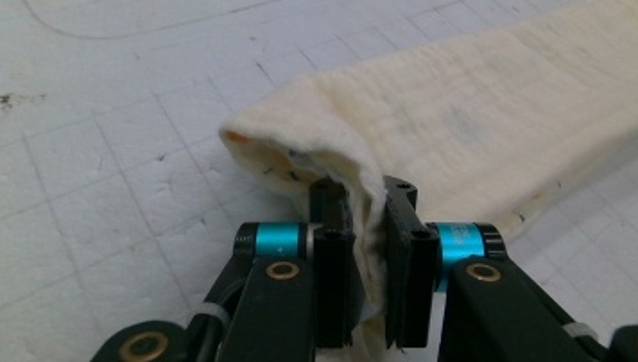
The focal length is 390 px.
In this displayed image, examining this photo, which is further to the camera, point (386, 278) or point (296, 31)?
point (296, 31)

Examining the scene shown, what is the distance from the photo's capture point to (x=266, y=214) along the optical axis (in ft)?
0.32

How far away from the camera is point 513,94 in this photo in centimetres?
13.4

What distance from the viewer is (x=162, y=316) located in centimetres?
9.4

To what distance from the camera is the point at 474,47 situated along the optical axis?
0.14 m

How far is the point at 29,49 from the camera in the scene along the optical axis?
135 mm

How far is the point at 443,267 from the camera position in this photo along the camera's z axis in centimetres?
7.6

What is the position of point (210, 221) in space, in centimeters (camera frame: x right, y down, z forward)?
(-3.1, 1.1, 11.0)

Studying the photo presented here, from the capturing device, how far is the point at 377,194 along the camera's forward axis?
0.285 feet

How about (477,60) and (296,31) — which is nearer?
(477,60)

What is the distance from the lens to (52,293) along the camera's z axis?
93 millimetres

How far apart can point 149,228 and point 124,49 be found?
74 mm

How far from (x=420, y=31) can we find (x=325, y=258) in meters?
0.14

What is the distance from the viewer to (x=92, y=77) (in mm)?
132

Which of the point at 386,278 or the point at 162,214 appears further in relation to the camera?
the point at 162,214

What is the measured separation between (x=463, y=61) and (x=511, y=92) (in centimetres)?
2.0

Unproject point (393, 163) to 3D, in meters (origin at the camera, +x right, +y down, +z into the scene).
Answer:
(0.020, -0.005, 0.106)

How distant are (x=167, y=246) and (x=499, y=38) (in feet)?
0.47

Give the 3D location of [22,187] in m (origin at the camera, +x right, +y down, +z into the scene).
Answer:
(-0.082, 0.002, 0.107)

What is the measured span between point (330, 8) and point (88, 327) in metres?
0.15

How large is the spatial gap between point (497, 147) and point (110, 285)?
11.5cm

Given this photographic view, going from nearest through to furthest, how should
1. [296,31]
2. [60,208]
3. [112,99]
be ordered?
[60,208], [112,99], [296,31]

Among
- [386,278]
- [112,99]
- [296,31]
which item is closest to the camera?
[386,278]
